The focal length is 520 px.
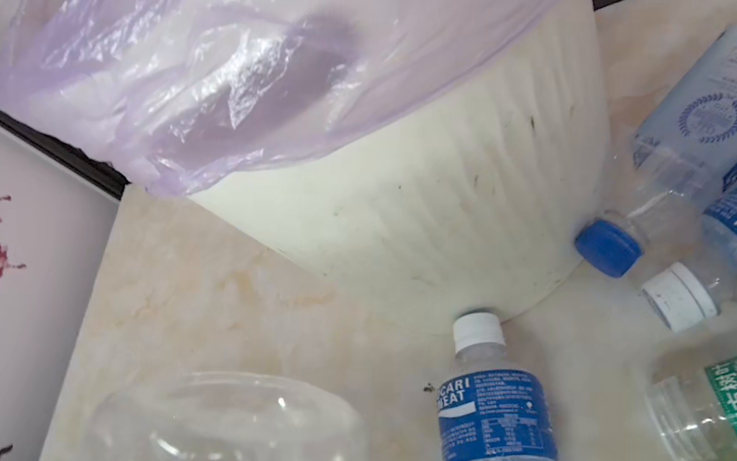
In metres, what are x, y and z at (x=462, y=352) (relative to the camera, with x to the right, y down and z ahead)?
(0.057, 0.074, 0.333)

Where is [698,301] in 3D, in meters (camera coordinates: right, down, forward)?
(0.166, 0.036, 0.286)

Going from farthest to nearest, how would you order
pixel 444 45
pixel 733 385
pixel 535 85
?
1. pixel 733 385
2. pixel 535 85
3. pixel 444 45

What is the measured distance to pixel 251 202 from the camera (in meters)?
0.229

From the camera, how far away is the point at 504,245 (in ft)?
0.984

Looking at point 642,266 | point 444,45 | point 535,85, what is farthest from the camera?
point 642,266

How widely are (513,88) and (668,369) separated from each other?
0.193 metres

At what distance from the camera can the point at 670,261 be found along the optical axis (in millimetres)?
337

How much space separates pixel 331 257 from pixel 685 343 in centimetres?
21.1

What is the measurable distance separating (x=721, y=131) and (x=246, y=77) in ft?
0.883

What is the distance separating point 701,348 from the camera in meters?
0.313

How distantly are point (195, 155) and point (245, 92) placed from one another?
0.028 metres

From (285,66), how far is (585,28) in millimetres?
176

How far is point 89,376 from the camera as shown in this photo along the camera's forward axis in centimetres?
61.1

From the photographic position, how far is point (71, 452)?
564 millimetres

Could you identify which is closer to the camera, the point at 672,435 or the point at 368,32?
the point at 368,32

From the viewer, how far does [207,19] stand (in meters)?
0.142

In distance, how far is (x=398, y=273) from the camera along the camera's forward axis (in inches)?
11.63

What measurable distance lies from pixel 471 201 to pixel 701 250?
0.132 m

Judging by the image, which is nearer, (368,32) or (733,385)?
(368,32)

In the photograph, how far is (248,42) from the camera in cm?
14.6

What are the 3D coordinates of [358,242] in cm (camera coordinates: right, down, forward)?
(-0.7, 0.6, 26.0)
